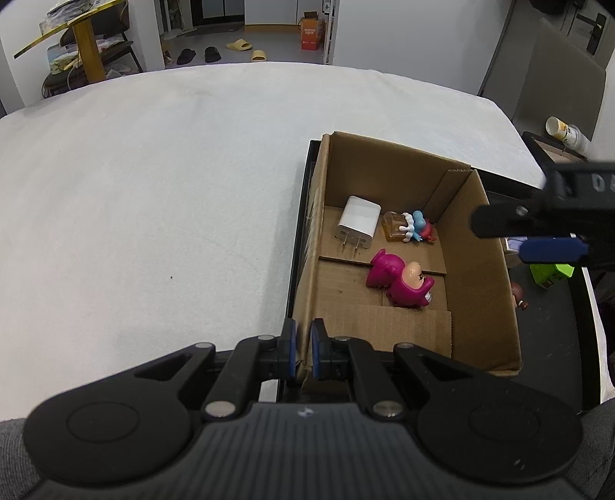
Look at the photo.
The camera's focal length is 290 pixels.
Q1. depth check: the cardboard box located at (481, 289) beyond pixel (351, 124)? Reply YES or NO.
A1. NO

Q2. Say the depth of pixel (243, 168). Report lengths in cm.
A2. 35.3 cm

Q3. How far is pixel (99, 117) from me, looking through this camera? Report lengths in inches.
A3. 17.4 in

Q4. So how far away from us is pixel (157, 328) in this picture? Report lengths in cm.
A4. 23.8 cm

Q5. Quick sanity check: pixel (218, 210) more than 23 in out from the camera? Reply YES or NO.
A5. NO

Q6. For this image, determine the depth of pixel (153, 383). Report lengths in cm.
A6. 6.3 cm

